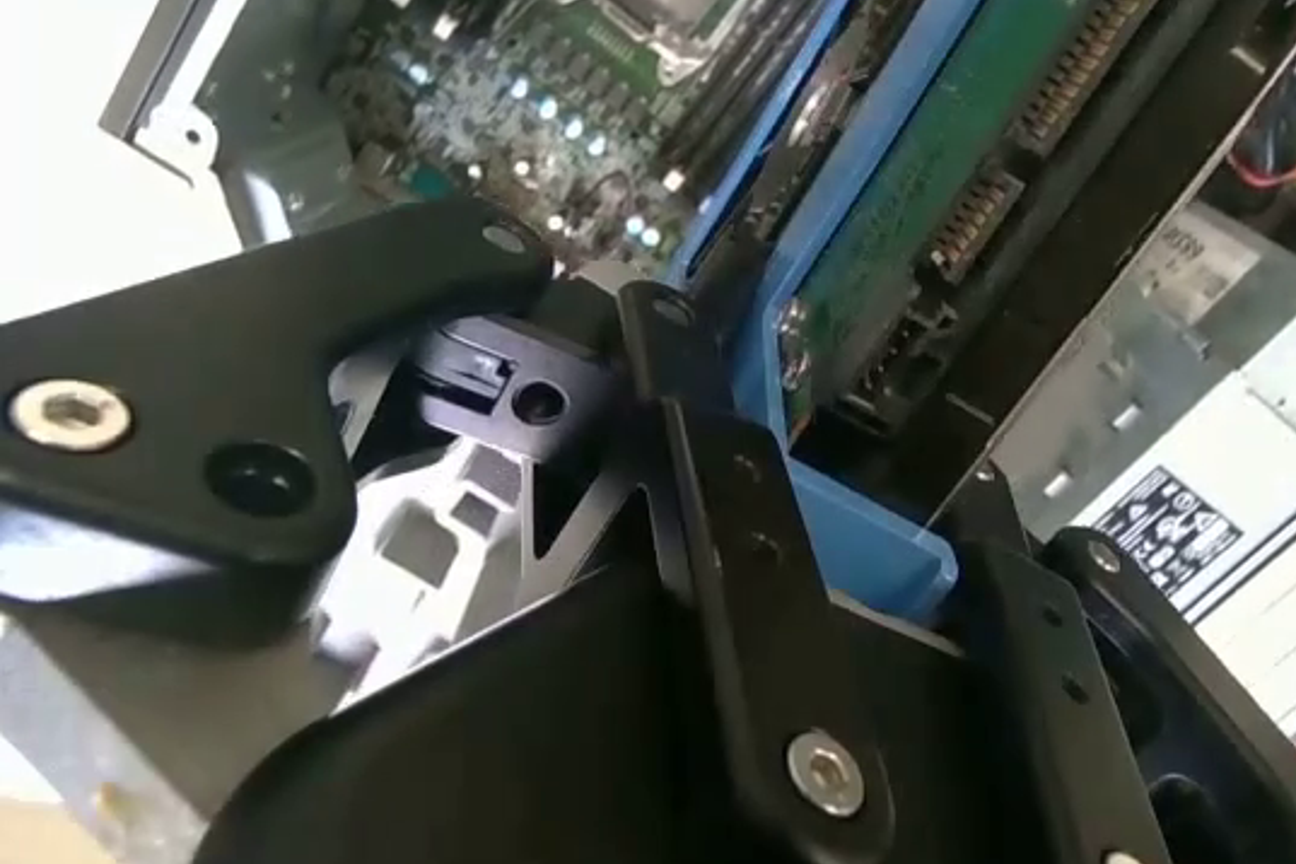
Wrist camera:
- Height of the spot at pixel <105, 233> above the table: 0.0 centimetres
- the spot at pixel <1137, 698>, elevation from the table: 22.3 centimetres
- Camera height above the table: 30.7 centimetres
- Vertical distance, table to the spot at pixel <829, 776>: 25.7 centimetres
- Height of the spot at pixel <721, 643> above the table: 24.8 centimetres
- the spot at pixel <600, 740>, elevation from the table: 25.3 centimetres
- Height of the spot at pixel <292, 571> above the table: 25.1 centimetres
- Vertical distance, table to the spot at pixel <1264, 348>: 0.0 centimetres
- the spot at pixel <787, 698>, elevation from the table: 25.2 centimetres
